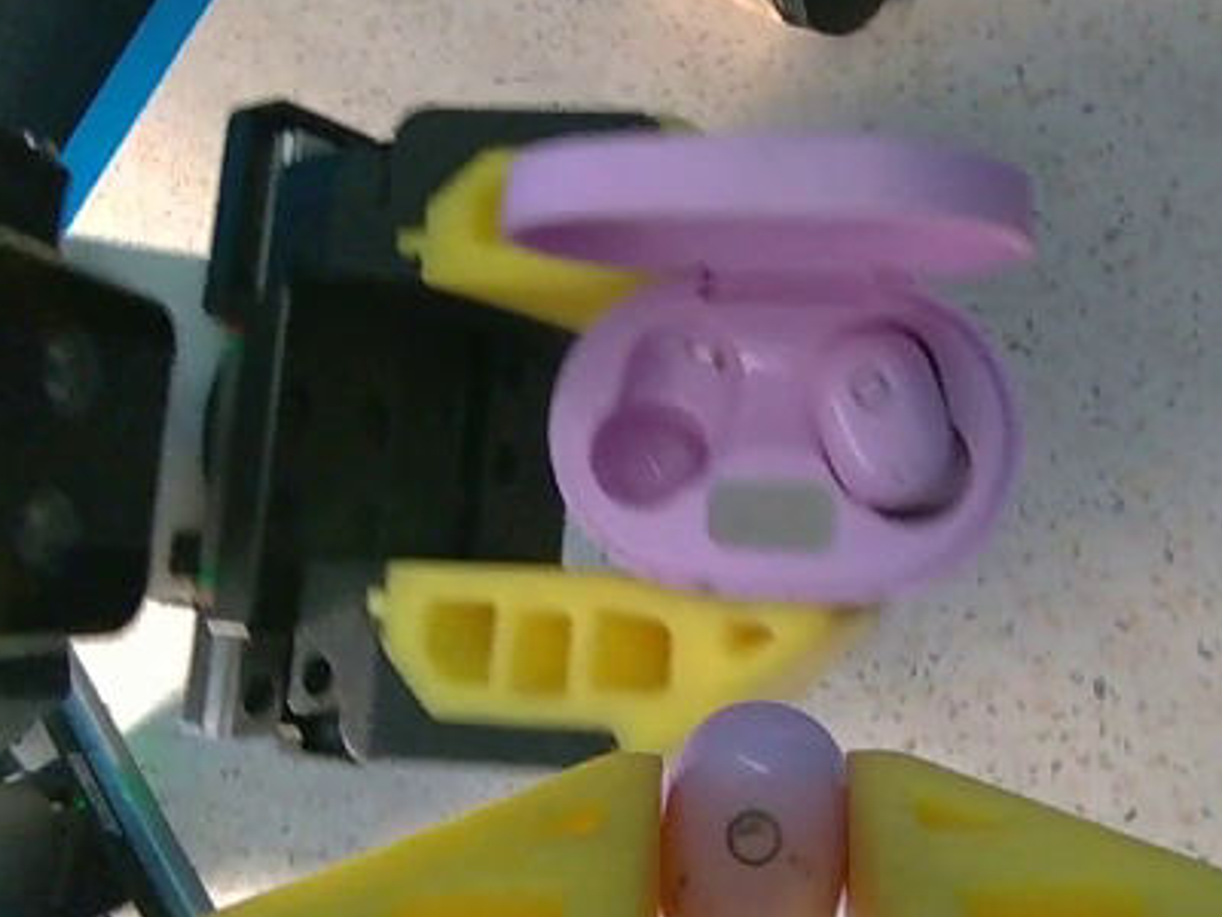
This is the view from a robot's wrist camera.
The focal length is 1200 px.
If someone looked at this image through the back of the sheet, on which side of the seated bud would they see the empty socket, right or left?
a) right
b) left
Answer:
a
When painting this scene from back to front, would the seated bud be painted before the earbud at x=750, y=839?
a) no
b) yes
Answer:
b
If this photo were converted to a disparity image with closer points shown lighter, which would be darker, the empty socket or the earbud at x=750, y=839?
a) the earbud
b) the empty socket
Answer:
b
Rejecting the object shown lower in the frame, which of the earbud at x=750, y=839 or the empty socket would be chosen?
a) the empty socket
b) the earbud
Answer:
a
